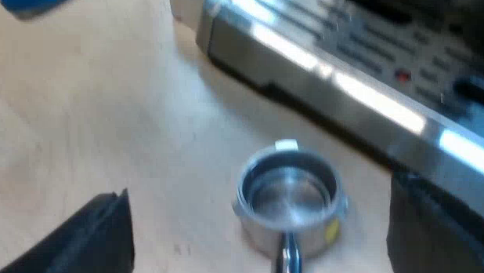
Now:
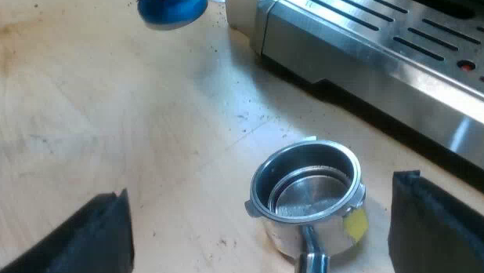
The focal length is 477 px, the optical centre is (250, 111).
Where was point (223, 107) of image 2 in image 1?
[172, 109]
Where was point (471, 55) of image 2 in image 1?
[408, 64]
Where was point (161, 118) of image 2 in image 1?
[109, 122]
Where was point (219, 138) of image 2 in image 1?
[169, 143]
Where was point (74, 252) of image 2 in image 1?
on the gripper
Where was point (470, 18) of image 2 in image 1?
[406, 23]
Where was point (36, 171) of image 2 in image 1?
out of view
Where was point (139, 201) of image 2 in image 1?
hidden
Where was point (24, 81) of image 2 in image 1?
out of view
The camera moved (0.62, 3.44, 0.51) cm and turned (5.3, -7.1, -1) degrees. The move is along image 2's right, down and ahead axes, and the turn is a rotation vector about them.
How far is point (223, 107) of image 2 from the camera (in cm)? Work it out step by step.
In image 1: (172, 109)
Lens distortion: small
Without the rotation = (172, 109) rotated by (-5.3, 7.1, 1) degrees = (231, 152)
Disparity in y = 152 - 107 = 45 px
Pixels from centre = 152 - 111 = 41 px
Depth = (focal length × move down - pixels from centre × move ahead) / disparity = (477 × 3.44 - 41 × 0.51) / 45 = (1640.88 - 20.91) / 45 = 1619.97 / 45 = 36.0 cm
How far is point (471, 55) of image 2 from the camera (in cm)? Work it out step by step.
In image 1: (408, 64)
Lens distortion: small
Without the rotation = (408, 64) rotated by (-5.3, 7.1, 1) degrees = (476, 110)
Disparity in y = 110 - 55 = 55 px
Pixels from centre = 110 - 111 = -1 px
Depth = (focal length × move down - pixels from centre × move ahead) / disparity = (477 × 3.44 - (-1) × 0.51) / 55 = (1640.88 - (-0.51)) / 55 = 1641.39 / 55 = 29.8 cm
